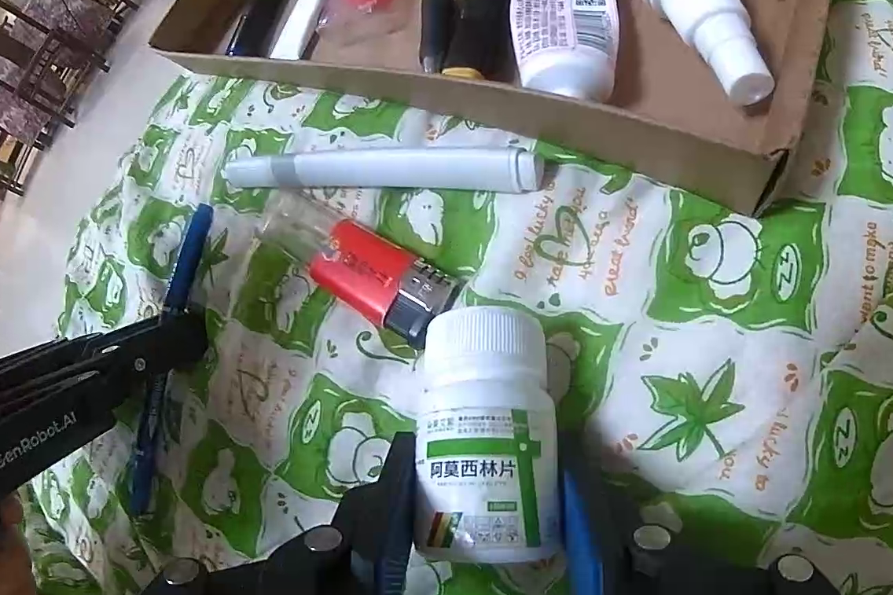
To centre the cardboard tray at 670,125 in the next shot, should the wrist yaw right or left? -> right
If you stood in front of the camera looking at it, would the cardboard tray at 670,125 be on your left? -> yes
